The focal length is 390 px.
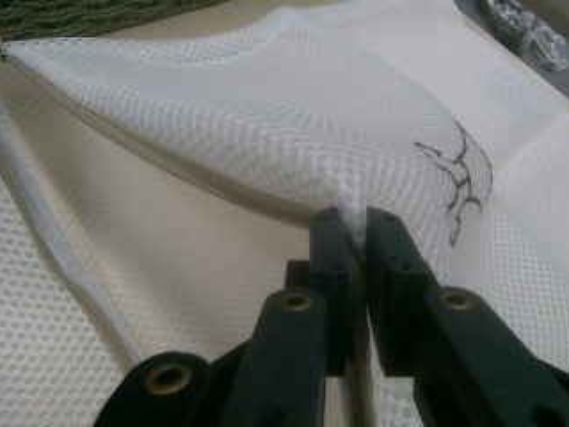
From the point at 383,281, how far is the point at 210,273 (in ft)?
0.411

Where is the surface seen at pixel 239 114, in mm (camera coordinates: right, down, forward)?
(-15, -34, 134)

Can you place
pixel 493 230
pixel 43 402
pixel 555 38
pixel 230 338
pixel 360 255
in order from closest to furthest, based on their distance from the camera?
pixel 360 255, pixel 43 402, pixel 230 338, pixel 493 230, pixel 555 38

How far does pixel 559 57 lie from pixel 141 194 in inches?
65.72

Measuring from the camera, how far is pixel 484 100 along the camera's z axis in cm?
31.6

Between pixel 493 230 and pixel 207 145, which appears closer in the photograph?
pixel 207 145

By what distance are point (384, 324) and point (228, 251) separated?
13.0cm

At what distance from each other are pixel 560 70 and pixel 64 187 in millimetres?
1720

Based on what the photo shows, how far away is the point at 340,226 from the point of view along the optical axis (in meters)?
0.095

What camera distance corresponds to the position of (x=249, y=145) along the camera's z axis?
127mm

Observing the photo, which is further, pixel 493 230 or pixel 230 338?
pixel 493 230

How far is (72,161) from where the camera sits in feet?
0.658

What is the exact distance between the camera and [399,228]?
92mm

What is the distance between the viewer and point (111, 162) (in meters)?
0.206

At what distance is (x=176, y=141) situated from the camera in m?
0.141

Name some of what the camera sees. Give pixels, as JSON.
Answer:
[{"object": "mesh bag", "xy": [233, 98]}]

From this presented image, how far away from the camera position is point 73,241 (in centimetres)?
18.2

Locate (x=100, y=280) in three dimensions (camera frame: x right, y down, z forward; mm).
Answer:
(-80, 29, 176)
